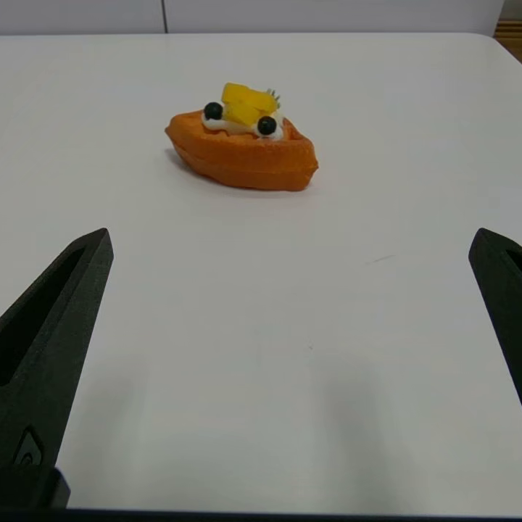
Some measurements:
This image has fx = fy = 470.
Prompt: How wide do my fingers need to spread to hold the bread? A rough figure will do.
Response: approximately 7 centimeters

